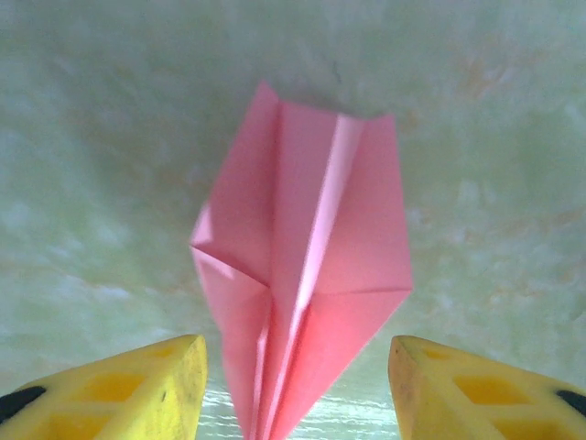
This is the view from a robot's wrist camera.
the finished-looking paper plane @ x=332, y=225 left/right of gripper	Right
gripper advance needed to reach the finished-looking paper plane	10.9 cm
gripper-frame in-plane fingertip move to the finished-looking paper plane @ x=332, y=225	Right by 1.9 cm; down by 3.0 cm
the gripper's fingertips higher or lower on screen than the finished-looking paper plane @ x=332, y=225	Lower
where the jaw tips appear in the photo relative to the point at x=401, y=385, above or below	Above
